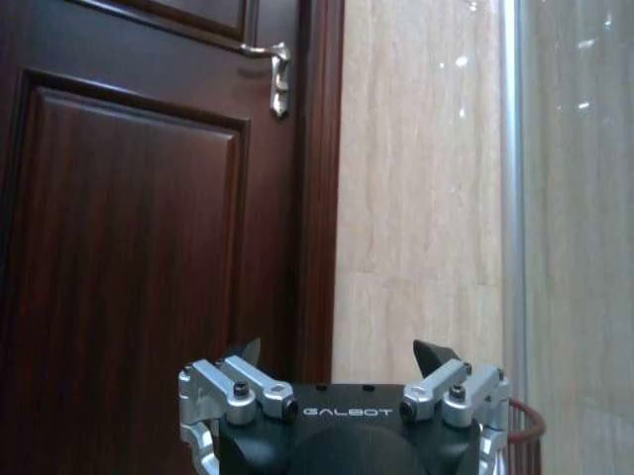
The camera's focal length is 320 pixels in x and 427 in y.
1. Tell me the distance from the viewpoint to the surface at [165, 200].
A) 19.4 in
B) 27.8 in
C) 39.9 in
B)
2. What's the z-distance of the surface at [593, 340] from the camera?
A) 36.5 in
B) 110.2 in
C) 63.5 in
A)
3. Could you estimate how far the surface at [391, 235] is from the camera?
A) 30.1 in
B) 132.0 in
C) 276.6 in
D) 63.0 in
A)
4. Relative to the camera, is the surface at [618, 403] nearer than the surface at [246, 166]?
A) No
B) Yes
A)
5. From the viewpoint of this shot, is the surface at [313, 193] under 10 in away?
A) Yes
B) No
B)
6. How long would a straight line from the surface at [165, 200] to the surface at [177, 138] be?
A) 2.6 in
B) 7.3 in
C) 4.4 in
C)
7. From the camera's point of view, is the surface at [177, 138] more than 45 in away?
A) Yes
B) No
B)
